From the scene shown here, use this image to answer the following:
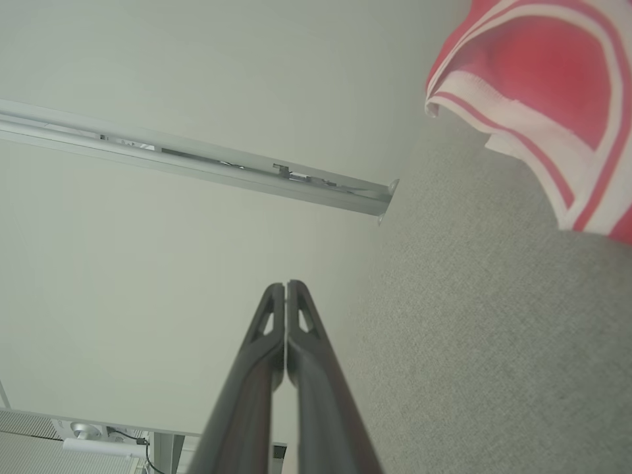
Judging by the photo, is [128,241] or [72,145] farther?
[128,241]

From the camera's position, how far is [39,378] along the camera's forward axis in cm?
94.8

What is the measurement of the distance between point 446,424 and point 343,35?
2.096 ft

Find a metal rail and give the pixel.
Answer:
(126, 151)

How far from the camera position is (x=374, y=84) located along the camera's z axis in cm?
66.2

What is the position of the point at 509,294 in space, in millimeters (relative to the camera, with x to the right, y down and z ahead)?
(112, 34, 196)

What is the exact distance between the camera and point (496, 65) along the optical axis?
198 millimetres

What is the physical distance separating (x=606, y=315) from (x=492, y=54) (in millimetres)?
149

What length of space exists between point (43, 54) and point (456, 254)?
31.41 inches

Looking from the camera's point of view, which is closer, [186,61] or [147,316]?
[186,61]

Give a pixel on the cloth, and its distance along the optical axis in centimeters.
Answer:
(534,73), 17.5 centimeters

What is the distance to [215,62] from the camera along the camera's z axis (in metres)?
0.621

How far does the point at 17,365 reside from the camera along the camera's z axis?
913 mm

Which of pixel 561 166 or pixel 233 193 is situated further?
pixel 233 193

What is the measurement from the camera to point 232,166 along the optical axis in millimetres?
713

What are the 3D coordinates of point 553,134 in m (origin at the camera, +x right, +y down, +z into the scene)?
(0.108, -0.047, 0.160)

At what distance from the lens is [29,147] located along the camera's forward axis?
0.649 metres

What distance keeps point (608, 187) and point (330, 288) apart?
0.754 metres

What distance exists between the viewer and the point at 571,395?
0.488ft
